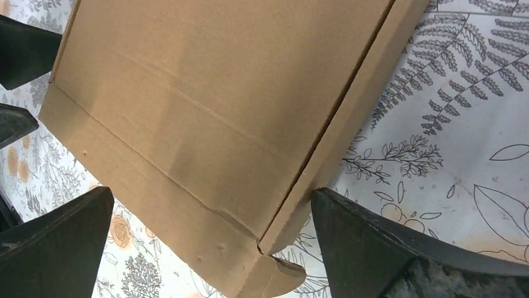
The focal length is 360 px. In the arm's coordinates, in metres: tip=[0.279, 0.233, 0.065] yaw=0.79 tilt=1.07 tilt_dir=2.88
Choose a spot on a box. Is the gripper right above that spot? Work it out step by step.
Box: pixel (230, 48)
Where the gripper would land: (233, 192)
Offset right in the picture ≈ -0.003 m
Offset up in the picture ≈ 0.065 m
Picture right, in the arm's axes = (cos(yaw), sin(yaw)) = (cos(0.79), sin(0.79)) = (0.704, 0.710)
Picture up, in the arm's axes = (-sin(yaw), cos(yaw)) = (-0.710, 0.704)
Move = offset right · picture right + offset up · picture up = -0.003 · (0.704, 0.710) + 0.065 · (-0.710, 0.704) = (-0.048, 0.044) m
New position = tip + move = (0.279, 0.233) + (-0.048, 0.044) = (0.231, 0.277) m
Length of the move = √((-0.048)² + 0.044²) = 0.065 m
Lined up (within 0.02 m)? 0.065 ≥ 0.02, so no
